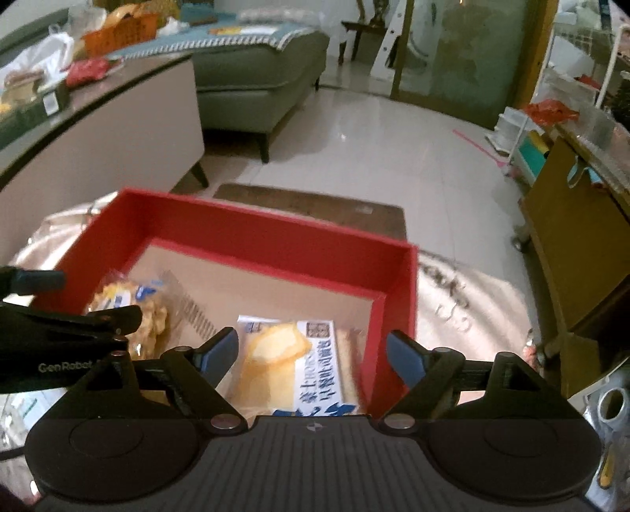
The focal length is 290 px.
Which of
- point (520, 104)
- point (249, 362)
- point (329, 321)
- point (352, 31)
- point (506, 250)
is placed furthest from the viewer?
point (352, 31)

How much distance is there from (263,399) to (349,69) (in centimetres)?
232.3

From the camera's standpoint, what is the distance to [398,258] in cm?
23.1

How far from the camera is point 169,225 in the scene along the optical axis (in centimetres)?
26.9

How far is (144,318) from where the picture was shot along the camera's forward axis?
0.202m

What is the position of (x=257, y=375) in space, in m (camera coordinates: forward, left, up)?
(0.175, 0.036, -0.068)

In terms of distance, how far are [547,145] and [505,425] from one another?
3.596 ft

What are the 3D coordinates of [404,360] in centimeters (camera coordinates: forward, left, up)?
(10.8, -3.6, -3.7)

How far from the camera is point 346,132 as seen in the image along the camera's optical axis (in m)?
1.081

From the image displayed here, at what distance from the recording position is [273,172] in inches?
34.02

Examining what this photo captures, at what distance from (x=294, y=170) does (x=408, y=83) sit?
110.7cm

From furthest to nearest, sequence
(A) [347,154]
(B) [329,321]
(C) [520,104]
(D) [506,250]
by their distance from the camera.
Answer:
(C) [520,104] → (A) [347,154] → (D) [506,250] → (B) [329,321]

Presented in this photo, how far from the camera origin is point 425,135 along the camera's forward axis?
1.149 metres

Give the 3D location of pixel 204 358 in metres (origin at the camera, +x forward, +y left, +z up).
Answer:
(0.095, 0.038, -0.032)

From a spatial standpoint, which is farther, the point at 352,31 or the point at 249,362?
the point at 352,31

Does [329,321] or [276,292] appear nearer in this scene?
[329,321]

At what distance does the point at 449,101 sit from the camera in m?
1.369

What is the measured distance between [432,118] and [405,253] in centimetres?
143.9

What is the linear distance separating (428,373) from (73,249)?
0.274 meters

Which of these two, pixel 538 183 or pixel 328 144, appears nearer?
pixel 538 183

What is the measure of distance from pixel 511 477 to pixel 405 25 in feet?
5.809

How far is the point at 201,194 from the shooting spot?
77.2 centimetres

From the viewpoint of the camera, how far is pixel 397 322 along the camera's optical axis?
0.203 meters
